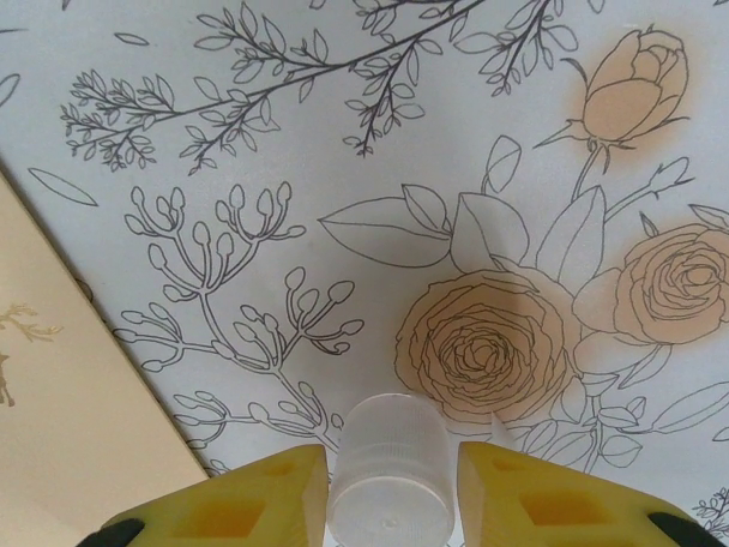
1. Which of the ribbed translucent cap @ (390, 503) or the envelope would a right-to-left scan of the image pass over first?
the ribbed translucent cap
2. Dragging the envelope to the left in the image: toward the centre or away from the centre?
away from the centre
